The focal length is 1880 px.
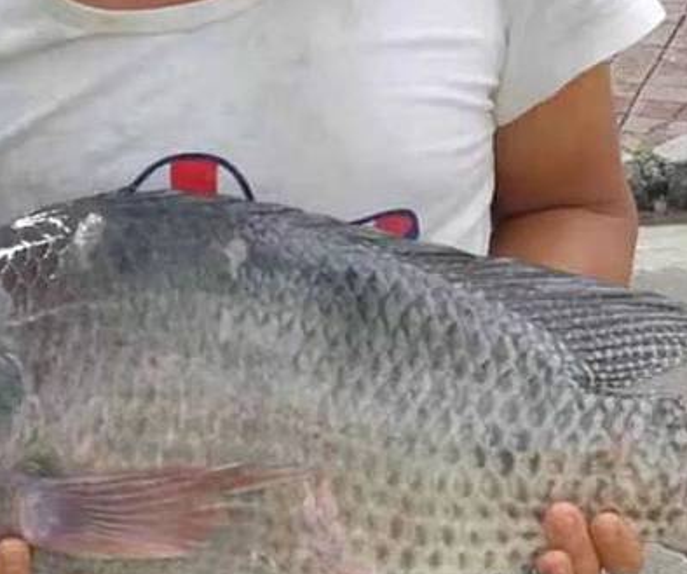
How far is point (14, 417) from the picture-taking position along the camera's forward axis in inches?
50.6

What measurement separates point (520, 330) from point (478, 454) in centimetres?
10

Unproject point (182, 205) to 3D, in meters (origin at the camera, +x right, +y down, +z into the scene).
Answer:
(-0.11, -0.06, 1.33)

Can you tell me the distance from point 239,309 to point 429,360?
14 centimetres

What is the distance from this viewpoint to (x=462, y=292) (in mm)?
1372

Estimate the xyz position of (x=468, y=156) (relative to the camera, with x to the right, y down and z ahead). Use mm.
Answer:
(97, -101, 1460)

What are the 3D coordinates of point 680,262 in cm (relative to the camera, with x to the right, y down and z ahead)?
(89, -6, 500)

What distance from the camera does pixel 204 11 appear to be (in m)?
1.38

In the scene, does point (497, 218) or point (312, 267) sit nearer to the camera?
point (312, 267)

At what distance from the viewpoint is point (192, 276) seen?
4.35ft

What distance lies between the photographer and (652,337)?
141cm

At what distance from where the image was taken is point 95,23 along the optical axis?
4.56ft

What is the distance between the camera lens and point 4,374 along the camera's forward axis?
129 cm

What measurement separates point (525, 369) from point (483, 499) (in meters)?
0.10

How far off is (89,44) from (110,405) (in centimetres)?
29

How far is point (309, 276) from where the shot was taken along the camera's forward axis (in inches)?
52.8

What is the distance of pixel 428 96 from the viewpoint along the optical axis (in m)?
1.43

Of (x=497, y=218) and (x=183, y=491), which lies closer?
(x=183, y=491)

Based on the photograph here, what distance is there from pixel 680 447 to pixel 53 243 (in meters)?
0.48

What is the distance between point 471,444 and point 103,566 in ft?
0.90
